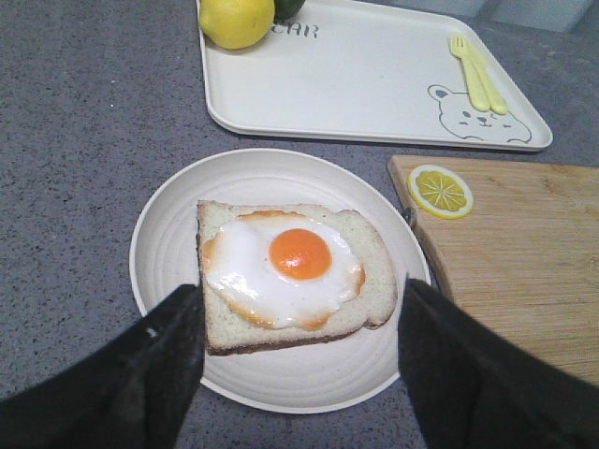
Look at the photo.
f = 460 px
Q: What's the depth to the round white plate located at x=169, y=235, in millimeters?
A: about 314 mm
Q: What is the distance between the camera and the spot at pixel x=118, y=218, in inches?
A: about 12.6 in
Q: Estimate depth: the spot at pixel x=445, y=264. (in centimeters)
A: about 34.5 cm
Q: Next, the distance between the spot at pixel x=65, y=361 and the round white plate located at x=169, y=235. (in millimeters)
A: about 97 mm
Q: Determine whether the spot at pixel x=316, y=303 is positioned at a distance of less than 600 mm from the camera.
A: yes
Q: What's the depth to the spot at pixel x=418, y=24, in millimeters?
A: about 631 mm
